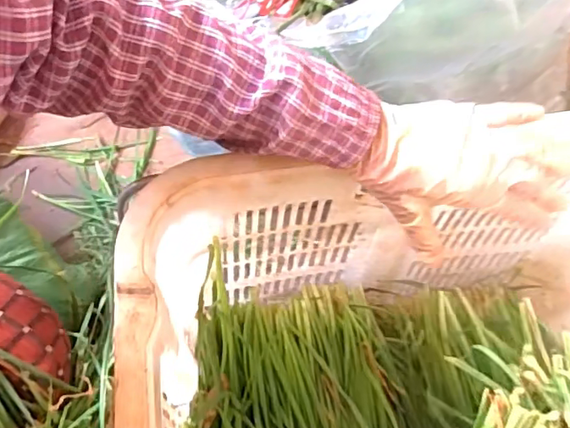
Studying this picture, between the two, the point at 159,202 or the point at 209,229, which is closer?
the point at 159,202

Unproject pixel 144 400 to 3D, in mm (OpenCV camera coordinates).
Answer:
(-82, 104, 311)

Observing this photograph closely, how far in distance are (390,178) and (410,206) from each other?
0.03 m

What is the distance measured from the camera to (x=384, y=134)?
1.188 feet

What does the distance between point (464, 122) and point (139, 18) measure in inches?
8.95

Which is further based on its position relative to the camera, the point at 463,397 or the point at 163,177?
the point at 463,397

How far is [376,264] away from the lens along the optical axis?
0.59 meters

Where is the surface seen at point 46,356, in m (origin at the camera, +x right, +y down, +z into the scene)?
(-0.207, 0.121, 0.457)

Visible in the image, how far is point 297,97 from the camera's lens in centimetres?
32.9

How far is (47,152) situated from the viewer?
2.615ft

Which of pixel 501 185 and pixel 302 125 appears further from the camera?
pixel 501 185

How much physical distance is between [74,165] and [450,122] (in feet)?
1.97

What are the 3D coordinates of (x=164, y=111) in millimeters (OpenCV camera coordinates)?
(-76, -65, 325)

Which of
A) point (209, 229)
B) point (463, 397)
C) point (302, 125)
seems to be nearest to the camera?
point (302, 125)

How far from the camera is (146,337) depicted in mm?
326

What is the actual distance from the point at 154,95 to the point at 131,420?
0.19 meters

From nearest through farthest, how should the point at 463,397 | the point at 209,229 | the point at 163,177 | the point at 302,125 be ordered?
the point at 302,125 < the point at 163,177 < the point at 209,229 < the point at 463,397

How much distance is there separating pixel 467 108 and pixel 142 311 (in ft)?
0.85

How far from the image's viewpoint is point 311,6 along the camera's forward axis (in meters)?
0.58

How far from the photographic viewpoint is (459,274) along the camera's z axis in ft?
2.11

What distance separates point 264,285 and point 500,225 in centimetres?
23.8

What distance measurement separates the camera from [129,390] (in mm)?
312

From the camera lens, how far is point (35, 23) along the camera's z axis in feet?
0.78
